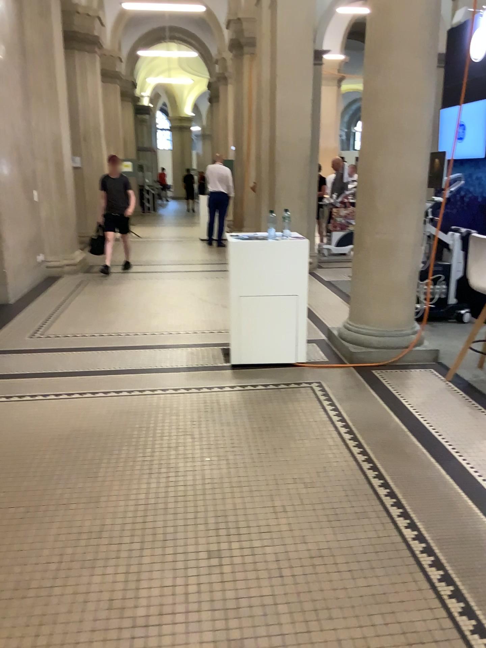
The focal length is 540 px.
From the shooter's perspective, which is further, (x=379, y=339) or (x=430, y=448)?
(x=379, y=339)

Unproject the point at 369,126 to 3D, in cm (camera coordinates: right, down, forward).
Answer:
(94, -140, 399)

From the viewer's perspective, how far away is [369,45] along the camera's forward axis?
3.82 metres

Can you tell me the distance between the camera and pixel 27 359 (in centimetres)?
425

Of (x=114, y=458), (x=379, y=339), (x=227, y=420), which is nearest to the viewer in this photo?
(x=114, y=458)

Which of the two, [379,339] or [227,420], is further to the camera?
[379,339]

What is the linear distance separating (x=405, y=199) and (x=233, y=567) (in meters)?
2.99

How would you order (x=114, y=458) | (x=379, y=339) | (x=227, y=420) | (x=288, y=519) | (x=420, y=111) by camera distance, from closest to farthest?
1. (x=288, y=519)
2. (x=114, y=458)
3. (x=227, y=420)
4. (x=420, y=111)
5. (x=379, y=339)

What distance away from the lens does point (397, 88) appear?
3883 millimetres

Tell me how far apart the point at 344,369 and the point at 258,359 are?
0.66 meters

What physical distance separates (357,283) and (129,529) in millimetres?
2795

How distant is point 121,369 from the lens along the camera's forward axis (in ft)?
13.3

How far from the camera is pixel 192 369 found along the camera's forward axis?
4.08 metres

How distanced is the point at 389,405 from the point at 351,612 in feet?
5.97

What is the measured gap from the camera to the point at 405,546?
84.9 inches

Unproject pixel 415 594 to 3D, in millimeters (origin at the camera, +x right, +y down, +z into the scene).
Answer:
(614, 986, 1917)

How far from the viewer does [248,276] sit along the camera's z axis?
4043 mm

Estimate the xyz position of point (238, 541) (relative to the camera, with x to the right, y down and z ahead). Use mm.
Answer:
(-16, 914, 2197)

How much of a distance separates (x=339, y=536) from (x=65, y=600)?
1073mm

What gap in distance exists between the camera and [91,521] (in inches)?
91.3

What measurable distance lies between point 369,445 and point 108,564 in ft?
5.05

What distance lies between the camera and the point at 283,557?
6.92 ft

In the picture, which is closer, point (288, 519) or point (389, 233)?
point (288, 519)
